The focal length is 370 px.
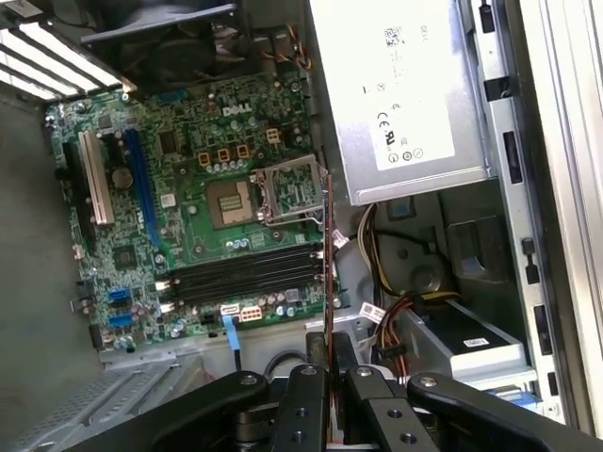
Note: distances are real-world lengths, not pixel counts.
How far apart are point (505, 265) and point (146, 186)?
30.3cm

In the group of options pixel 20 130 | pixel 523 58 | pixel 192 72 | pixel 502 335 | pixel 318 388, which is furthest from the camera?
pixel 20 130

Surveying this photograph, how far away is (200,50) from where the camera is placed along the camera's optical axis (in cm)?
24.4

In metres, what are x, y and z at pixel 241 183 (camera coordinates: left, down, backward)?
(0.056, -0.043, -0.345)

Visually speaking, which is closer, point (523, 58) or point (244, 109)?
point (523, 58)

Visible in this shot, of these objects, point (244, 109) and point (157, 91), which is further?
point (244, 109)

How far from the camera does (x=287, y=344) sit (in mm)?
367

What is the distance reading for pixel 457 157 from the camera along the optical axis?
20.1 cm

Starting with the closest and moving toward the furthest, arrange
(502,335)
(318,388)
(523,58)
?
(318,388) → (523,58) → (502,335)

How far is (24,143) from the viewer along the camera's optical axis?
32.6 centimetres

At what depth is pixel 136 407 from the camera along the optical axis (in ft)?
0.878

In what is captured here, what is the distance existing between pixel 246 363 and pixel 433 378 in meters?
0.289

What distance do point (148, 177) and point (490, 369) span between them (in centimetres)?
31.6

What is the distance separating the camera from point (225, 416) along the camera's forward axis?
0.099m

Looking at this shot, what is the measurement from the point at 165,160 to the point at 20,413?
0.228 metres

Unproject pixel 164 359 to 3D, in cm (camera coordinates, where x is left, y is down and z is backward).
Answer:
(13.6, 12.8, -36.7)

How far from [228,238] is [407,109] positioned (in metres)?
0.209

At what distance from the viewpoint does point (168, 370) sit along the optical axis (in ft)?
1.095

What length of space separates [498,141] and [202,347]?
12.37 inches

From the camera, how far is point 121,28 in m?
0.207

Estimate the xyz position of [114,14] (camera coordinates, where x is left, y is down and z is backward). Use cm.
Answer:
(10.5, -12.1, -20.7)

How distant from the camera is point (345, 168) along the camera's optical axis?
0.666ft
